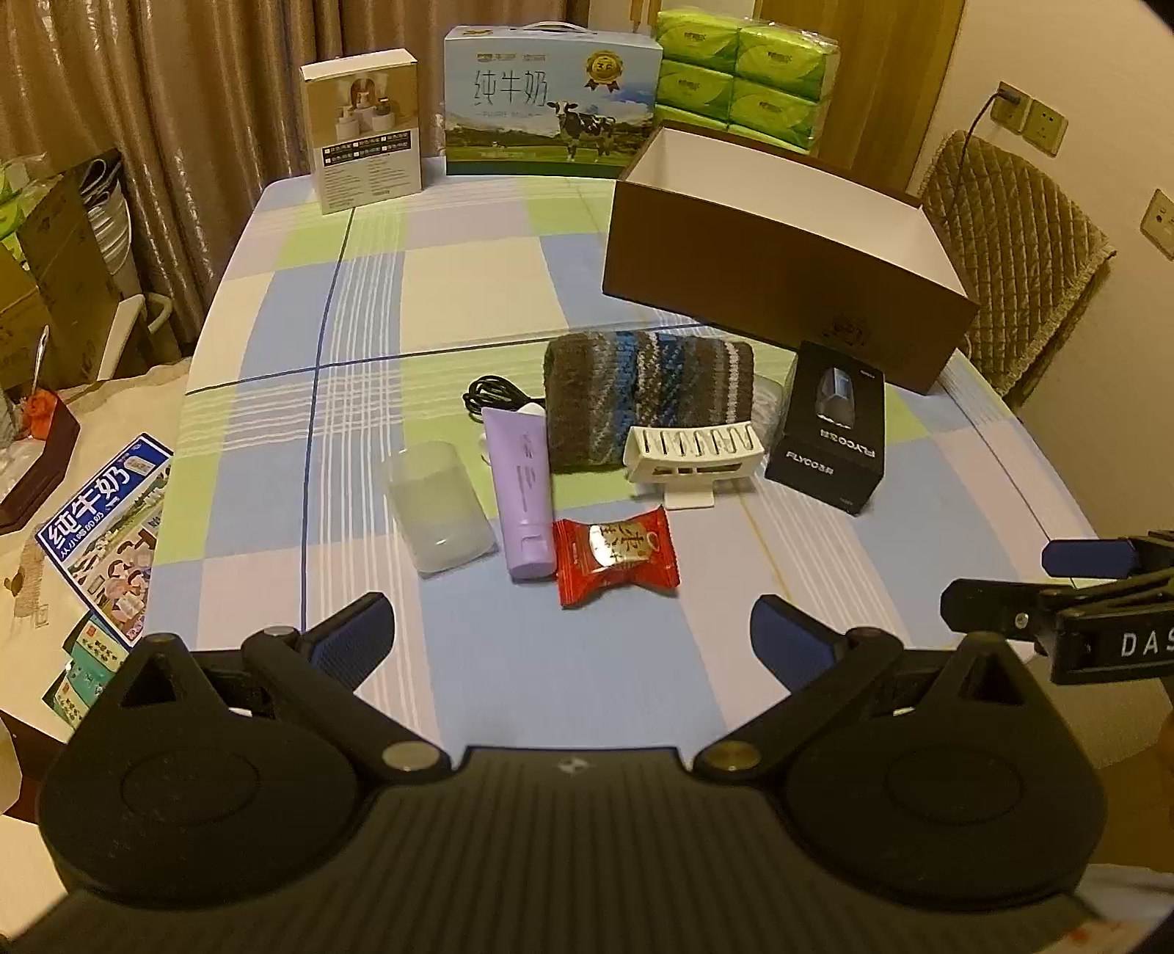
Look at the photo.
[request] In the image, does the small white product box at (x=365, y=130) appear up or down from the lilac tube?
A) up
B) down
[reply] A
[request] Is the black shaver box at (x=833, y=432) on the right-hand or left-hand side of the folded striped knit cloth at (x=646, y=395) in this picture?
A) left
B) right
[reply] B
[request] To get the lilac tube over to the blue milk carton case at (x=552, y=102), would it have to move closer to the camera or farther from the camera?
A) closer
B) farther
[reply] B
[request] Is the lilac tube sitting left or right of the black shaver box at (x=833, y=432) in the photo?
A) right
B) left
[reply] B
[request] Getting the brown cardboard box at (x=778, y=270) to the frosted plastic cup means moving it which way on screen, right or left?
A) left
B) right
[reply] A
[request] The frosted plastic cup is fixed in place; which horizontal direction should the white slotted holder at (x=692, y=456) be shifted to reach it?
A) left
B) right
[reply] A
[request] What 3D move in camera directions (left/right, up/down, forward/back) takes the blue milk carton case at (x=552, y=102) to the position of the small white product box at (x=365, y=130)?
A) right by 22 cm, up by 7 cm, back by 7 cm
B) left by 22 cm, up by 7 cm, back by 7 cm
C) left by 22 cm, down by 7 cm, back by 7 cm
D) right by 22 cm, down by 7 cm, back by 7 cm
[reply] C
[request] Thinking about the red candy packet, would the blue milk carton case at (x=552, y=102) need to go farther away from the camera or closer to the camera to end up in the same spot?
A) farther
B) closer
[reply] B
